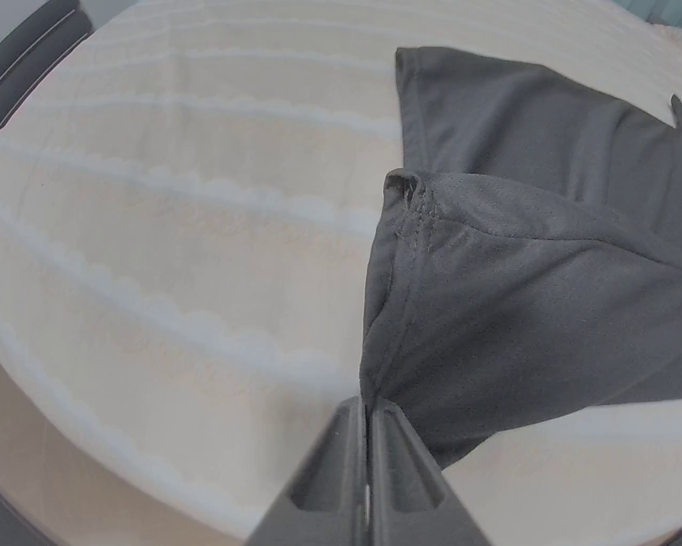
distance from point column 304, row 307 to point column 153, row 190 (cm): 13.3
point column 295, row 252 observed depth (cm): 13.8
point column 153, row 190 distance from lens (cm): 16.0
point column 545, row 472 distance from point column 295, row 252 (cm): 16.4
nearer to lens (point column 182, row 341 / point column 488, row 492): point column 488, row 492
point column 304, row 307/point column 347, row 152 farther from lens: point column 347, row 152
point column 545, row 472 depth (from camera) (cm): 9.1
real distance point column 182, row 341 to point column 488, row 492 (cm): 15.7
